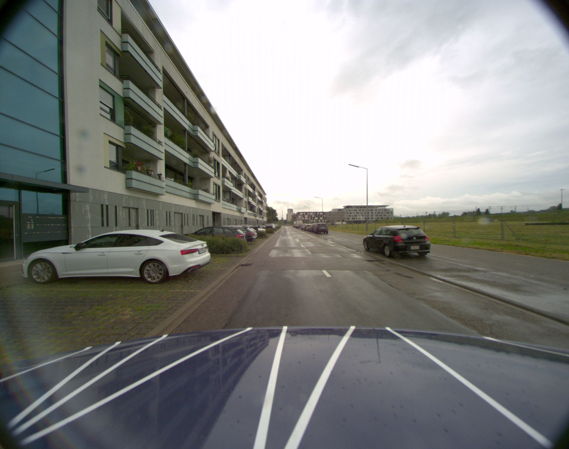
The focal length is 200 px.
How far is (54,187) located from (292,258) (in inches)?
399

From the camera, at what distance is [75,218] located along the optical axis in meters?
9.51

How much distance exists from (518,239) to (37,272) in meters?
24.3

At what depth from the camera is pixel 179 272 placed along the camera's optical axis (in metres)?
5.24

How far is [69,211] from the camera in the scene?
9267 mm

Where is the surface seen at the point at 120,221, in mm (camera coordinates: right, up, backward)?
(-9976, 316, -12047)

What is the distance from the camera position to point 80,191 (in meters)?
8.89

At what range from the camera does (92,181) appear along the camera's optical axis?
10.4m

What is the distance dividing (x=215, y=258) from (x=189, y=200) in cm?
1357

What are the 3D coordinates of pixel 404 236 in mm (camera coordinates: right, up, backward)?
(5337, -455, -8939)

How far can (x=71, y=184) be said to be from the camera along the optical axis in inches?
367

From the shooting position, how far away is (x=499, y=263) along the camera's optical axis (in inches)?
298

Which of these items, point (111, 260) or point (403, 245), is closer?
point (111, 260)

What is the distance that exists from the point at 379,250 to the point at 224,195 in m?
33.3

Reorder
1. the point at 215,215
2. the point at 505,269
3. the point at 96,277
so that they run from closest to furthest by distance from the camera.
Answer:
1. the point at 96,277
2. the point at 505,269
3. the point at 215,215

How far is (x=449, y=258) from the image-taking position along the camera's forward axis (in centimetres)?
899

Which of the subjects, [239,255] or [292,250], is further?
[292,250]

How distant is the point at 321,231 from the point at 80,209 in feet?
82.3

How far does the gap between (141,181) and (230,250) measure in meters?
8.40

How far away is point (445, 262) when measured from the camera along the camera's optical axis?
8261mm

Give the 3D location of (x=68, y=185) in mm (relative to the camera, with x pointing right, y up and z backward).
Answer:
(-10023, 1909, -9235)

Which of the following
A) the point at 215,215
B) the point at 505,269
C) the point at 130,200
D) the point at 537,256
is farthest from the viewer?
the point at 215,215

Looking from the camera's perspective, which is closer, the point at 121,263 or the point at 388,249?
the point at 121,263
